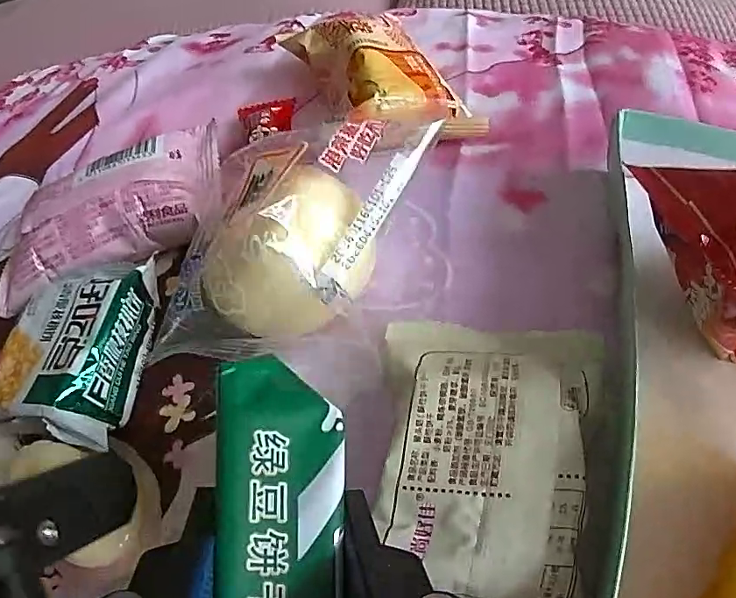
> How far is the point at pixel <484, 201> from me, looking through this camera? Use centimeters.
~19.4 centimeters
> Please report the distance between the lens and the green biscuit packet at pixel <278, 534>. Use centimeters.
~9.5 centimeters
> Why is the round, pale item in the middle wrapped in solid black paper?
It isn't; the round, pale item is in a clear plastic wrapper with some printing on it.
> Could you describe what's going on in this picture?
Several packaged snacks are spread out on a pink, floral-patterned fabric, with a light-coloured box or tray along the right side. Dark gripper parts reach in from the bottom, around a packet with large white Chinese characters.
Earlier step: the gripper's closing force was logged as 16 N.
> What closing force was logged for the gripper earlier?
The gripper's closing force was logged as 16 N.
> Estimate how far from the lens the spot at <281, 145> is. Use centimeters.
~16.7 centimeters
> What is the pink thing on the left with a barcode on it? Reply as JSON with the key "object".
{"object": "pink plastic packet"}
